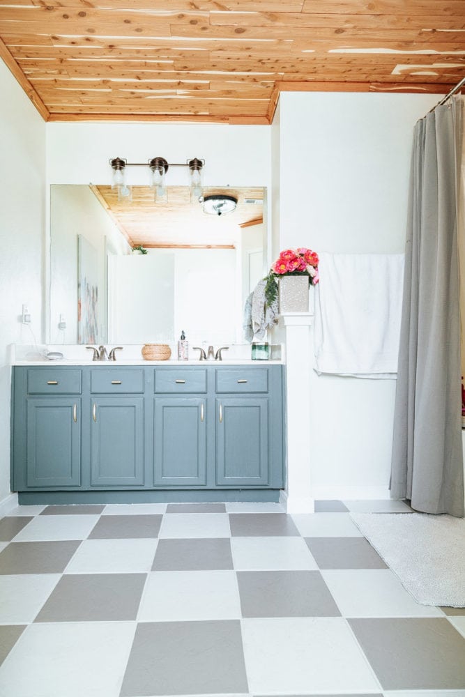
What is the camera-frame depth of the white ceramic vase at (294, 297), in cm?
291.2
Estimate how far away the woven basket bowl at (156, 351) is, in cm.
321.9
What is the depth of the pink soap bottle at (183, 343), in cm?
340.4
